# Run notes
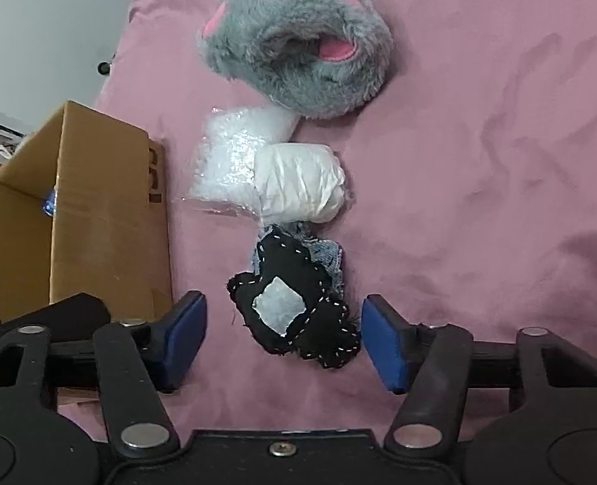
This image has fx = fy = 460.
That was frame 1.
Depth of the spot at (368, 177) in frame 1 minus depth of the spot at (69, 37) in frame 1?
About -949 mm.
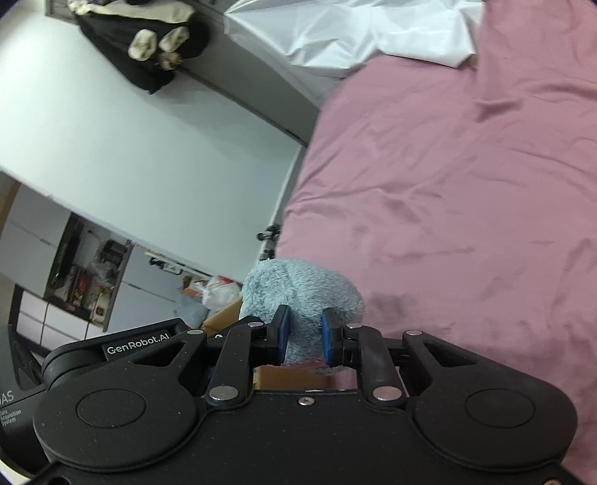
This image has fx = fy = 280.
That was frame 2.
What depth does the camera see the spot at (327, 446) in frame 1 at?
About 60 mm.
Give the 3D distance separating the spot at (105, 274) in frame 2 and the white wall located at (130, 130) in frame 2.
About 1447 mm.
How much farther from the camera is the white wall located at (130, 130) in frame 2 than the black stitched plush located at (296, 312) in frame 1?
851 mm.
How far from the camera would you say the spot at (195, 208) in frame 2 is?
About 1259 mm.
